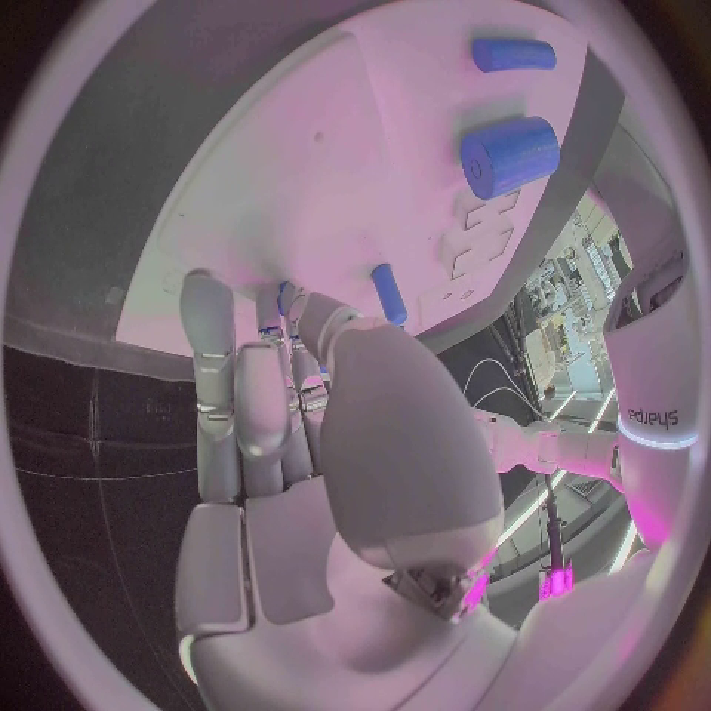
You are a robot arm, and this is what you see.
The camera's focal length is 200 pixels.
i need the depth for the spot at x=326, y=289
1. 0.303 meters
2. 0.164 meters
2. 0.164 meters
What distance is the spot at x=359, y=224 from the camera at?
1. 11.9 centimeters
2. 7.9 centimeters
1. 11.9 centimeters
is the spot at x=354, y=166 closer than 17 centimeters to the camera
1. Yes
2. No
1. Yes
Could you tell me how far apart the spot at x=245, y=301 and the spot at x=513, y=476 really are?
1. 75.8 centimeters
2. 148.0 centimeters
2. 148.0 centimeters
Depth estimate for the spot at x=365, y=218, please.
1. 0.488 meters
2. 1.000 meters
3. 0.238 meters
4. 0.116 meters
4. 0.116 meters
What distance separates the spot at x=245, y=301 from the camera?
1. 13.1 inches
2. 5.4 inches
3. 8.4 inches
2. 5.4 inches
